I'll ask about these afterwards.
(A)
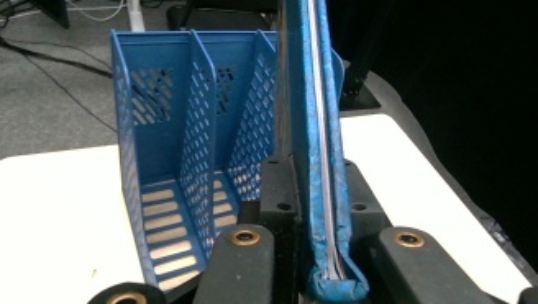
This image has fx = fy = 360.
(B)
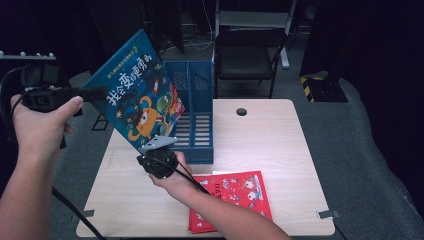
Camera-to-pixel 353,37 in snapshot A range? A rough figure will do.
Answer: 1.9 m.
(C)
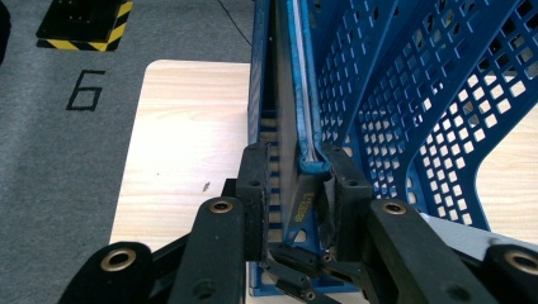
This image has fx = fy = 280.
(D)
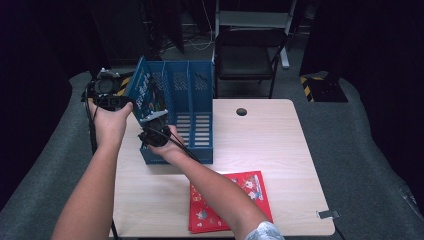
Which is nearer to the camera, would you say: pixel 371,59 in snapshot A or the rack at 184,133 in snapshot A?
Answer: The rack at 184,133 in snapshot A.
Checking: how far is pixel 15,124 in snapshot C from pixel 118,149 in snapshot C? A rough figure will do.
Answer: 0.4 m.
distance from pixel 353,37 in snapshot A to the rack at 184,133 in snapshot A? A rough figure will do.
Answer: 1.6 m.
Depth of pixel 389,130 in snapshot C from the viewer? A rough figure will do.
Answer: 0.3 m.
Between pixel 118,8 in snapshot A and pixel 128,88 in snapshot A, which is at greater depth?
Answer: Pixel 118,8 in snapshot A.
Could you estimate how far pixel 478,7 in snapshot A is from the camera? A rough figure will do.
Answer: 1.4 m.
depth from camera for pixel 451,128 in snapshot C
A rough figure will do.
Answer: 0.3 m.
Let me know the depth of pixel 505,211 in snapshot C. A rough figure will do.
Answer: 0.4 m.
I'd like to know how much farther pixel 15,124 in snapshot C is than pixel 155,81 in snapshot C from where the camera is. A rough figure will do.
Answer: 0.6 m.
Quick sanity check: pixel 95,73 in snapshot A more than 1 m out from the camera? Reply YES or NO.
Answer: YES.
